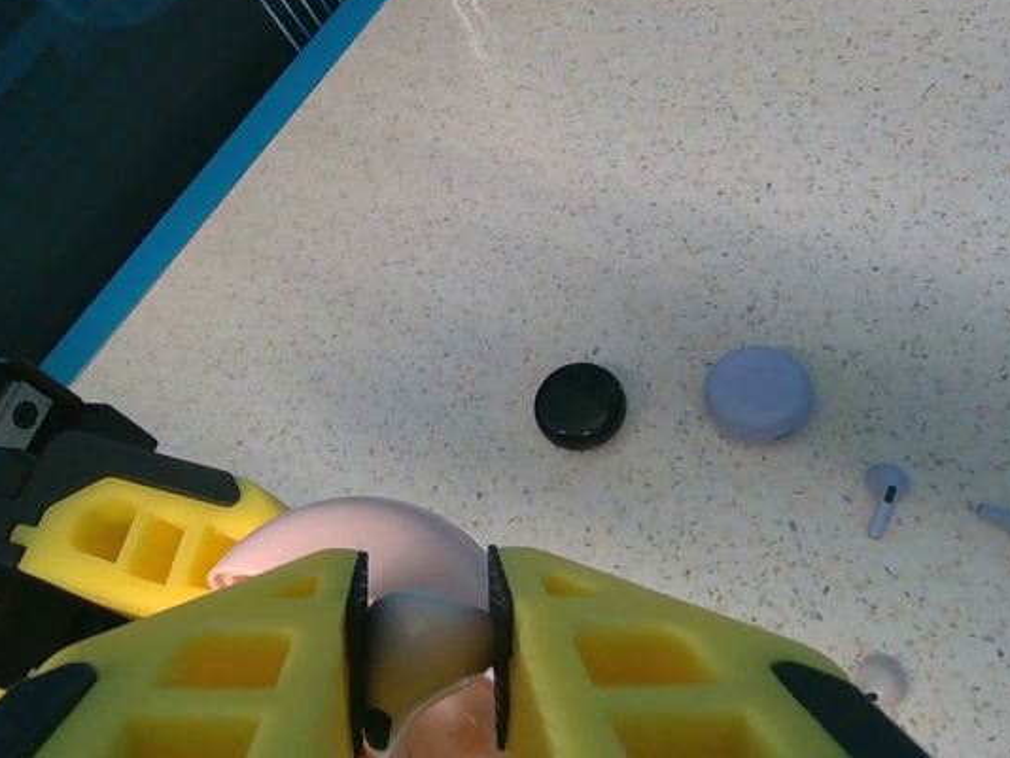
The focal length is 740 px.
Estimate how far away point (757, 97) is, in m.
0.470
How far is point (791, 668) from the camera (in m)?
0.061
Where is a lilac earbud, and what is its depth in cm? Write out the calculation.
Position in the image: (888, 479)
Edge pixels: (887, 464), (887, 524)
Apparent size = 524 - 464 = 60 px
Real size: about 2.6 cm
Depth = focal length * real size / apparent size = 740 * 2.6 / 60 = 32.1 cm
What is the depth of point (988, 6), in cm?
43.1
